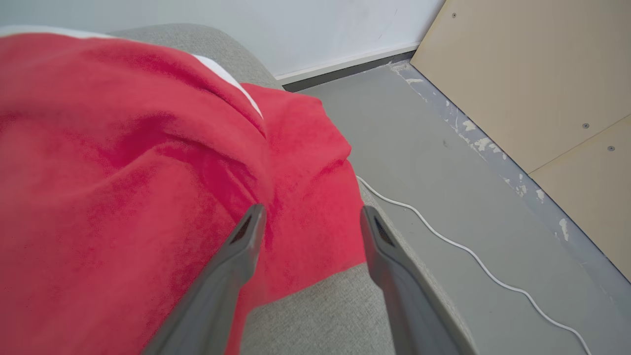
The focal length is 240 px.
From the viewpoint of this photo, the point at (297, 234) is 17.4 cm away.
The picture puts the point at (306, 254) at a depth of 16.9 cm.
Measured point to point, the point at (313, 220) and the point at (297, 235) are 1.8 cm apart.
The range from the camera to the point at (307, 248) is 17.2 cm.
As the crow flies, the point at (286, 309) to the point at (306, 254) is 3.7 cm.
